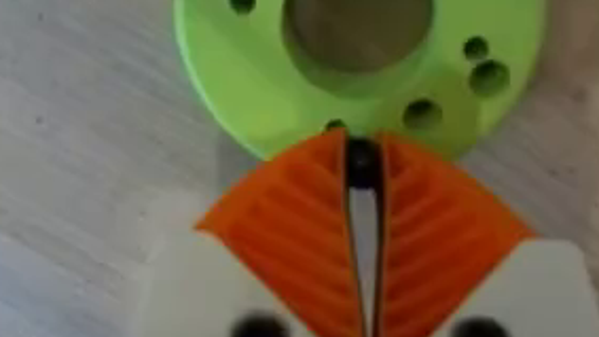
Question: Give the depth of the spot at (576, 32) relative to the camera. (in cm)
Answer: Roughly 20.2 cm

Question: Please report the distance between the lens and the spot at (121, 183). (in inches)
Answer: Roughly 8.9 in

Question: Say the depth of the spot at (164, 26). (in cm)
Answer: Roughly 20.5 cm

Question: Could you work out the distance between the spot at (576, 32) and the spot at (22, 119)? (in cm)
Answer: Roughly 15.3 cm

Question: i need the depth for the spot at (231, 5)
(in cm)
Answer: Roughly 18.4 cm

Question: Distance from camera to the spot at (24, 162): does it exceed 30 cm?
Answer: No

